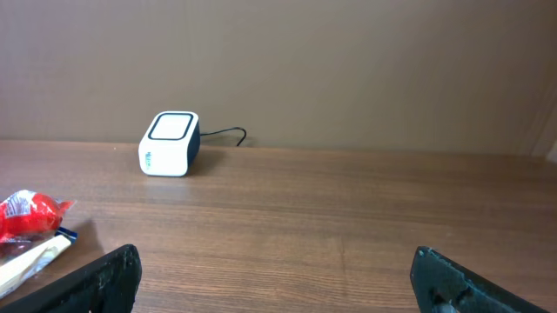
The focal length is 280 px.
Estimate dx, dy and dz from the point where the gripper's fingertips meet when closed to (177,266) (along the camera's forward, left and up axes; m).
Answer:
(0.231, 0.113, -0.094)

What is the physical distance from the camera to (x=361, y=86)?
573 millimetres

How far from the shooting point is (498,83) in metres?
0.549

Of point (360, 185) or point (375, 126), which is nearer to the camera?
point (360, 185)

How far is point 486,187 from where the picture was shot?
488 millimetres

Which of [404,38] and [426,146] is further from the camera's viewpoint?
[426,146]

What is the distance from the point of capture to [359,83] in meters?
0.571

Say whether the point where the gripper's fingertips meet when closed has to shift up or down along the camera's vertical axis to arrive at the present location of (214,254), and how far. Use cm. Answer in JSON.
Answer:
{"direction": "down", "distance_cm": 8.6}

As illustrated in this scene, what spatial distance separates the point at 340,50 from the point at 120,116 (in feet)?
1.655

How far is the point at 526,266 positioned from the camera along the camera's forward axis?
1.083 feet

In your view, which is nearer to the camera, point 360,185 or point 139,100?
point 360,185

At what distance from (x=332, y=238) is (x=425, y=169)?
28.9cm

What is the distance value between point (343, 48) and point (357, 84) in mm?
78

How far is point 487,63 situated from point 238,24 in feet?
1.588

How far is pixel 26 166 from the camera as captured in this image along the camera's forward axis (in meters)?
0.547

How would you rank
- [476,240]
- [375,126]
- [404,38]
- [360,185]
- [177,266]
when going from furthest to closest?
[375,126] > [404,38] > [360,185] > [476,240] > [177,266]

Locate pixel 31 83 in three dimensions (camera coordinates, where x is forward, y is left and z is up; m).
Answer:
(0.624, 0.545, 0.161)

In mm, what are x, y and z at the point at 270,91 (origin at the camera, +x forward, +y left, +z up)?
(592, 12, 134)

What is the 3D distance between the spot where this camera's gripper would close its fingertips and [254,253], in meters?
0.267

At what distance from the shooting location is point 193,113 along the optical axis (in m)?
0.567

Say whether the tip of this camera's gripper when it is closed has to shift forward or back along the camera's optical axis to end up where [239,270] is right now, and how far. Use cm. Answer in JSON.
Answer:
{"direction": "forward", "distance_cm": 22.7}

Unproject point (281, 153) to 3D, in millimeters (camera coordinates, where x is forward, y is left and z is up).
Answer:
(606, -12, 5)

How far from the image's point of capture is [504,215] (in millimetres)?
418

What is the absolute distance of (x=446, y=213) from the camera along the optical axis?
1.380ft

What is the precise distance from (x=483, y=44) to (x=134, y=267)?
2.162 ft

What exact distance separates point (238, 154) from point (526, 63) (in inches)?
23.02

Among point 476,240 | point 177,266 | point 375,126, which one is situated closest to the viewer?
point 177,266
